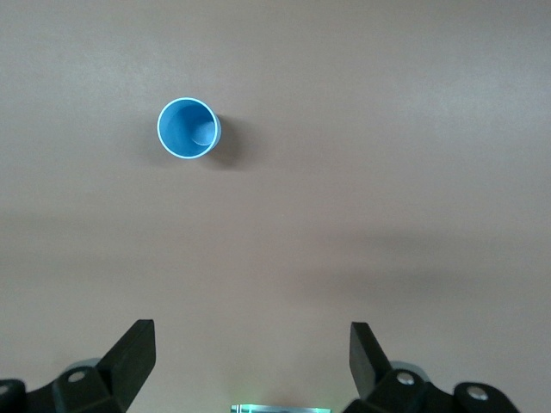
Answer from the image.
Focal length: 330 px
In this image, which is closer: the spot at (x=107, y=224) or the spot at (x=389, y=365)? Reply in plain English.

It's the spot at (x=389, y=365).

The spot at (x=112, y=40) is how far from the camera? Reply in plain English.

The spot at (x=112, y=40) sits about 507 mm away.

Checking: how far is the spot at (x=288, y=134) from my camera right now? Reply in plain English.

Maybe 539 mm.

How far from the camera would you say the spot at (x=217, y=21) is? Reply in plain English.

Approximately 503 mm.

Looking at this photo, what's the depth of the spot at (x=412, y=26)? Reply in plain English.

Roughly 508 mm from the viewpoint.

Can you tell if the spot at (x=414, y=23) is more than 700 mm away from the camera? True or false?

False

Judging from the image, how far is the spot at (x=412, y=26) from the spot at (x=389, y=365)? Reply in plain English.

My estimate is 542 mm.

